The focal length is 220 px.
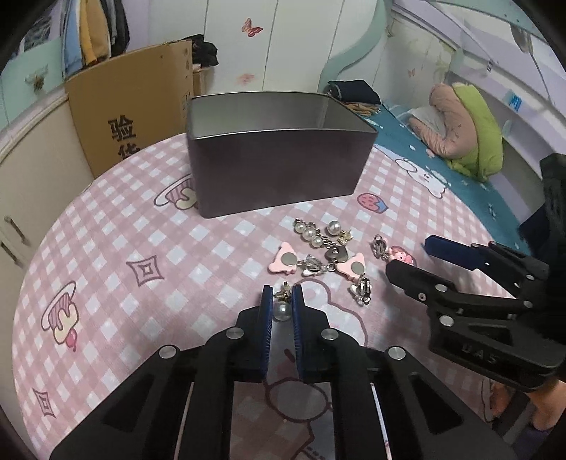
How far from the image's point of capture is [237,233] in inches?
6.20

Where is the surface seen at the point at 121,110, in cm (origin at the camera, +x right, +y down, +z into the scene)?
(-55.7, -43.5, 49.5)

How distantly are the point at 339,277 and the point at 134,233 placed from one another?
6.29 inches

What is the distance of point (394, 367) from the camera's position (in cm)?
5.8

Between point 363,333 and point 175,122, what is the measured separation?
2.655 feet

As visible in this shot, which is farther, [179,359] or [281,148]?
[281,148]

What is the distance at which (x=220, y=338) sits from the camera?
75 millimetres

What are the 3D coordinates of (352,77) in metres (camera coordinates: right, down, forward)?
(0.487, -1.138, 1.196)

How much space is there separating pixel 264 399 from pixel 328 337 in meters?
0.059

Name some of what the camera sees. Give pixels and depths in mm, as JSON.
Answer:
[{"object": "pink checked tablecloth", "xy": [105, 247], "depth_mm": 132}, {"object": "pearl drop earring", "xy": [283, 310], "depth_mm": 126}, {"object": "dark metal tin", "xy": [276, 170], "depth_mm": 149}]

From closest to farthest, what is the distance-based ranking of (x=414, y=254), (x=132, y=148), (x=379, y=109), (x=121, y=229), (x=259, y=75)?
(x=121, y=229) → (x=414, y=254) → (x=132, y=148) → (x=259, y=75) → (x=379, y=109)

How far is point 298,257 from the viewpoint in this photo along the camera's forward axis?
0.499 ft

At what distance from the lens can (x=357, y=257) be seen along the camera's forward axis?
0.152 metres

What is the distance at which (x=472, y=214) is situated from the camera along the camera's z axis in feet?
0.744

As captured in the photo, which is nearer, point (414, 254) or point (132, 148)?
point (414, 254)

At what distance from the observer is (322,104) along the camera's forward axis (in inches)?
8.13

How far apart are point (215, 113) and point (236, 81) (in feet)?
4.316

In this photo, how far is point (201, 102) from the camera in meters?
0.164
